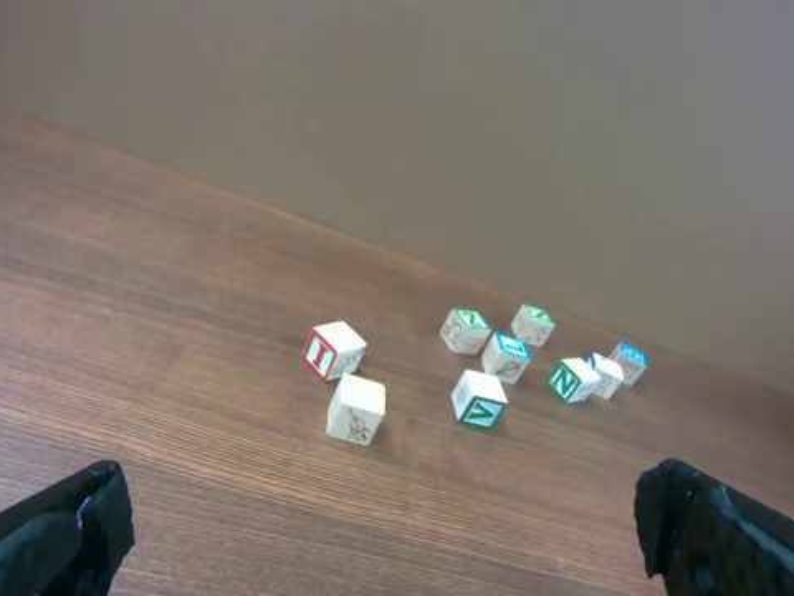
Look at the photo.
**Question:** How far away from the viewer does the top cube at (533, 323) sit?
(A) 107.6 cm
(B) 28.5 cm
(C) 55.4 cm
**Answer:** C

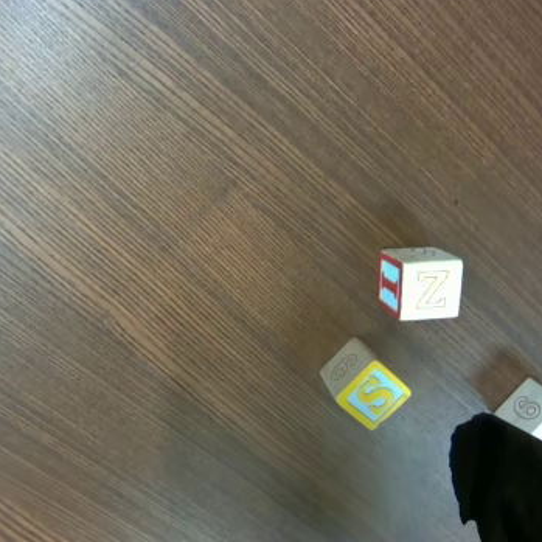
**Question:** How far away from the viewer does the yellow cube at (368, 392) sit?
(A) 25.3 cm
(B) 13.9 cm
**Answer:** A

